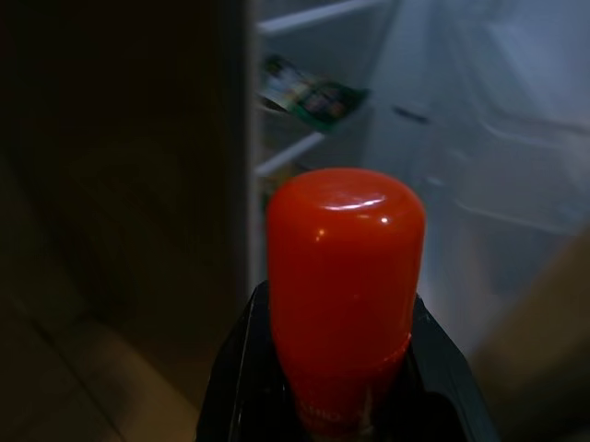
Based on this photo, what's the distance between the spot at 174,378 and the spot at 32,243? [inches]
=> 16.2 in
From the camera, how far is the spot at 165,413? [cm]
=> 80.4 cm
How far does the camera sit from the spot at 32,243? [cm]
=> 77.4 cm
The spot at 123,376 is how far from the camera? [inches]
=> 33.5 in
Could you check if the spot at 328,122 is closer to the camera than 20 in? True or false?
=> false
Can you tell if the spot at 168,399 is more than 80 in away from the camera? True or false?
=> false
